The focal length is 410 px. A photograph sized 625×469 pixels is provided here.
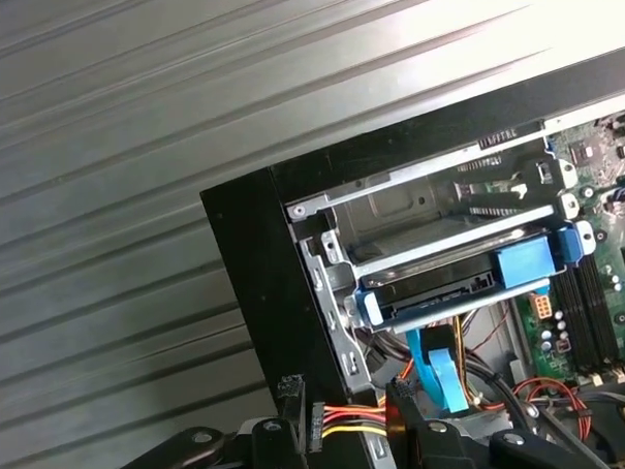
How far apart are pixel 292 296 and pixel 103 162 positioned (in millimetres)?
261

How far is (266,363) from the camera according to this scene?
19.6 centimetres

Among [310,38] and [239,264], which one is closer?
[239,264]

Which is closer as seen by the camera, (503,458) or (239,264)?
(503,458)

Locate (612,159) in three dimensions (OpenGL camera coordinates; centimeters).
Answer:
(24.9, 6.2, -33.6)

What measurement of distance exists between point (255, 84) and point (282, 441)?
313 millimetres

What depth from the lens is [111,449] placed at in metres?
0.39

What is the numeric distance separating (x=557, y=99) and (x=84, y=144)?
36.0 centimetres

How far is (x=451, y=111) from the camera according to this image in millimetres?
184

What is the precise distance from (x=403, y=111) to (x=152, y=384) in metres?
0.34

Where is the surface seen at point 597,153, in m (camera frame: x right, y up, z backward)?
(0.237, 0.067, -0.335)

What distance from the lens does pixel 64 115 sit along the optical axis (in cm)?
35.9

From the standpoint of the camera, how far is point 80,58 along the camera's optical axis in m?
0.35

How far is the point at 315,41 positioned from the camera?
34.8 cm

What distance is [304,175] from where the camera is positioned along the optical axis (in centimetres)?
18.8

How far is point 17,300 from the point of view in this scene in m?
0.38

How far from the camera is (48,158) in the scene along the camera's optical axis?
36.3 centimetres

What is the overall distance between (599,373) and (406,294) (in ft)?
0.79

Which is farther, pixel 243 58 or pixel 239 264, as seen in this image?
pixel 243 58

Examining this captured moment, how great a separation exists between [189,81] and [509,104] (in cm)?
27.0

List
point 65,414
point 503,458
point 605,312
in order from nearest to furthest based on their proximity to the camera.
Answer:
point 503,458 → point 605,312 → point 65,414

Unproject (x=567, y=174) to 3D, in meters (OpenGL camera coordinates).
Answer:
(0.126, 0.030, -0.199)

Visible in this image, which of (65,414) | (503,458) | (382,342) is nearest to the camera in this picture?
(503,458)
